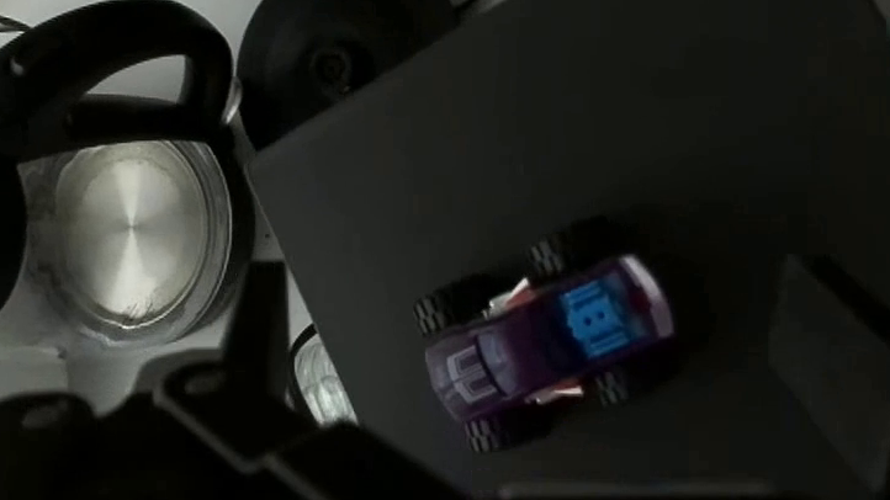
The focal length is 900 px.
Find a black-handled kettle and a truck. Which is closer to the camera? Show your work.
Black-handled kettle: pixel (131, 223), depth ≈ 55.6 cm
Truck: pixel (544, 339), depth ≈ 23.8 cm
Compare the depths: 23.8 < 55.6
Answer: truck
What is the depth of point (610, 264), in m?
0.235
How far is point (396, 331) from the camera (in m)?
0.304
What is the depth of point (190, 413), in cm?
11.0
